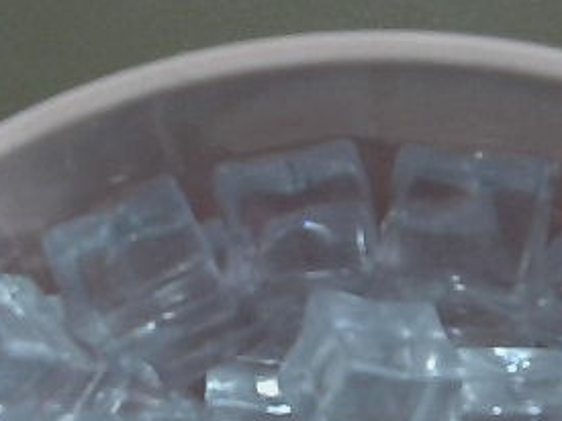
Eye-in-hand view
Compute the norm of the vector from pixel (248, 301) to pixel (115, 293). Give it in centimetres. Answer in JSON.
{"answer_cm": 2.3}
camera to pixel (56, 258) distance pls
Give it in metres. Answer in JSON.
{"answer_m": 0.153}
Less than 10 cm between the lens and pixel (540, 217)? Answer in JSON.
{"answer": false}
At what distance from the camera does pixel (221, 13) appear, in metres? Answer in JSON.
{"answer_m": 0.209}
